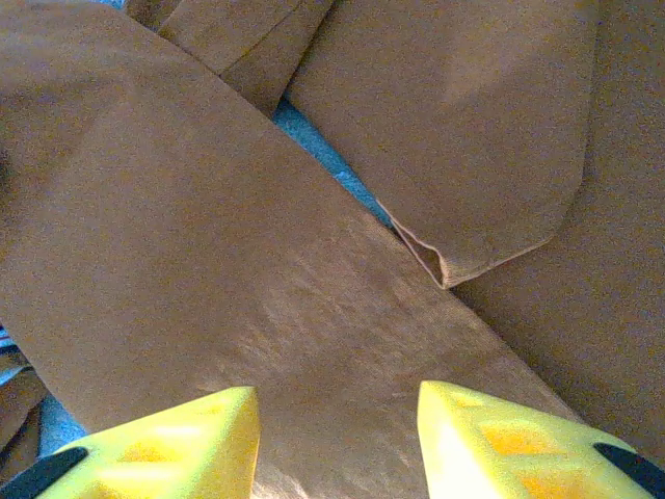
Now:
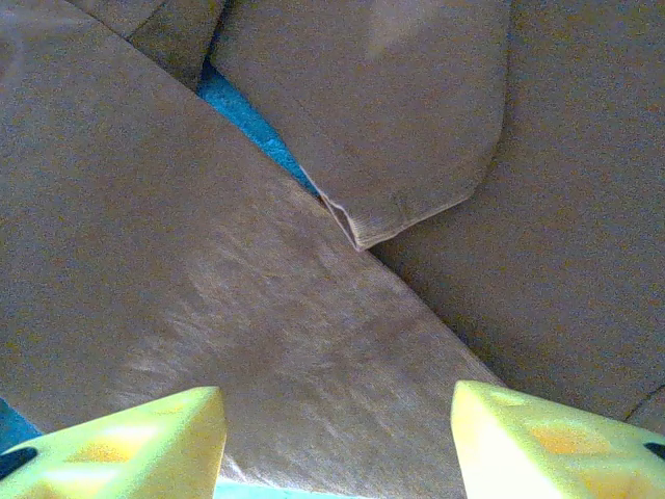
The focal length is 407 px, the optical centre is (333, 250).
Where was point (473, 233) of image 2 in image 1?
[551, 275]
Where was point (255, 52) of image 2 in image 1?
[334, 90]
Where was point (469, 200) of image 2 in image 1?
[547, 244]
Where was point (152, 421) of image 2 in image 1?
on the gripper
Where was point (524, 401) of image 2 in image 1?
on the gripper
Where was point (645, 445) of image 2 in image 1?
on the gripper
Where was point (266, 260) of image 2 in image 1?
[340, 290]
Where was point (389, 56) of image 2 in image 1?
[470, 103]
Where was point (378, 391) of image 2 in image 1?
hidden
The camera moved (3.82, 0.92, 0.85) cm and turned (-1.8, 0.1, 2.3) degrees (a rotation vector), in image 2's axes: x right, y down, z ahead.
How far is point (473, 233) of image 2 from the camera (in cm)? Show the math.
Match in image 1: (551, 275)
Lens distortion: small
Corrected for the turn = (551, 275) rotated by (1.8, -0.1, -2.3) degrees = (550, 253)
Shift in x = 550 − 473 = 77 px
Pixels from centre = 550 − 333 = 217 px
Depth = (focal length × move right − pixels from centre × move ahead) / shift = (407 × 3.82 − 217 × 0.85) / 77 = (1554.74 − 184.45) / 77 = 1370.29 / 77 = 17.8 cm
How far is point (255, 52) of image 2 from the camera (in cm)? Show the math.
Match in image 1: (334, 90)
Lens distortion: small
Corrected for the turn = (334, 90) rotated by (1.8, -0.1, -2.3) degrees = (327, 75)
Shift in x = 327 − 255 = 72 px
Pixels from centre = 327 − 333 = -6 px
Depth = (focal length × move right − pixels from centre × move ahead) / shift = (407 × 3.82 − (-6) × 0.85) / 72 = (1554.74 − (-5.1)) / 72 = 1559.84 / 72 = 21.7 cm
